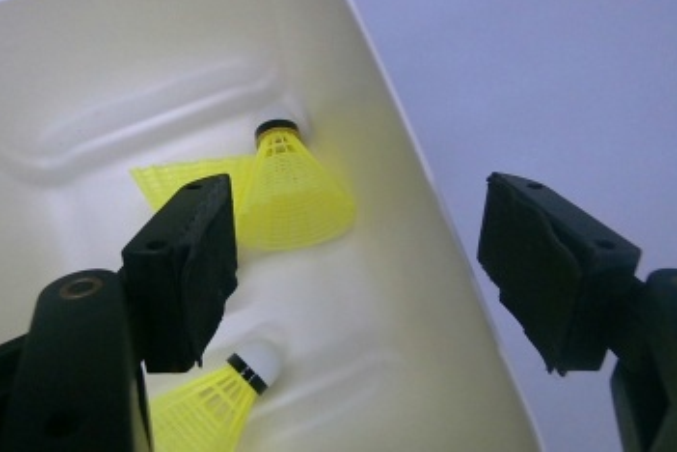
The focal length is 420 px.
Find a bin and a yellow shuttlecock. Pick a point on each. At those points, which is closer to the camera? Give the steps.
Bin: at (87, 84), depth: about 26.2 cm
Yellow shuttlecock: at (297, 205), depth: about 22.8 cm
Depths: 22.8 < 26.2
Answer: yellow shuttlecock
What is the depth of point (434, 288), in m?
0.251
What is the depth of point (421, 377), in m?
0.241
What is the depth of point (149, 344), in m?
0.077
